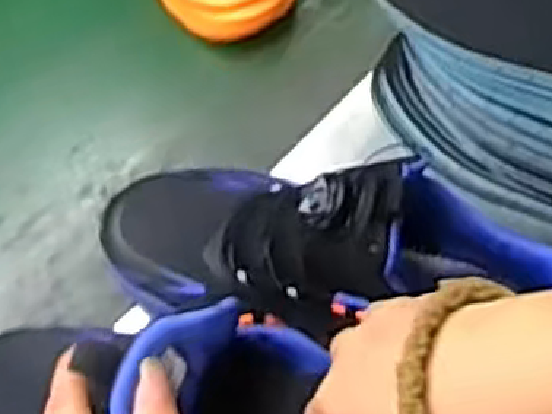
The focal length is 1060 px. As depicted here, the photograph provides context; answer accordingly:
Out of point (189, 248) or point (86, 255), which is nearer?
point (189, 248)

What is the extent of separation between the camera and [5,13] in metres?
0.72

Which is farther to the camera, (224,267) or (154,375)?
(224,267)

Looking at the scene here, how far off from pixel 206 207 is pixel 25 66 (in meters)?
0.21

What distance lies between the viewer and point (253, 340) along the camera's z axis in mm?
490

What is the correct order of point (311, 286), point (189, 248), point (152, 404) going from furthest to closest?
point (189, 248) → point (311, 286) → point (152, 404)

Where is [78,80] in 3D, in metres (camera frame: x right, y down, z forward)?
(-0.131, -0.084, 0.697)

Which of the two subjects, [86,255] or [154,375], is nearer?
[154,375]

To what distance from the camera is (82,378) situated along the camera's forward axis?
43.0cm

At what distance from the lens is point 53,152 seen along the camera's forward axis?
0.67 meters

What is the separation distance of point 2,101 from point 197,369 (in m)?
0.29

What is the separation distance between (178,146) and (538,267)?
26.1 centimetres

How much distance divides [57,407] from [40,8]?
37.1 centimetres

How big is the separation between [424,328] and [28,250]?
339mm

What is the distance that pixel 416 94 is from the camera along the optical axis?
1.959 feet

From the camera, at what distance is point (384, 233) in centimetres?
45.0

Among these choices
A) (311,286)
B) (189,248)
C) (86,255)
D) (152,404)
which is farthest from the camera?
(86,255)

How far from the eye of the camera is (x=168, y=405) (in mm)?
430

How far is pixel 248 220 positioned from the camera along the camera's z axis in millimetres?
533

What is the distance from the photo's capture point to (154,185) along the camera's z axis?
575 mm

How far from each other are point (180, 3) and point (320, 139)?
132mm

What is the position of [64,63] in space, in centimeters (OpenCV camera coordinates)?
(-14.1, -9.6, 70.3)

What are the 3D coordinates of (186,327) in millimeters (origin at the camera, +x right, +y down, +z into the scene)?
(-37, 50, 443)
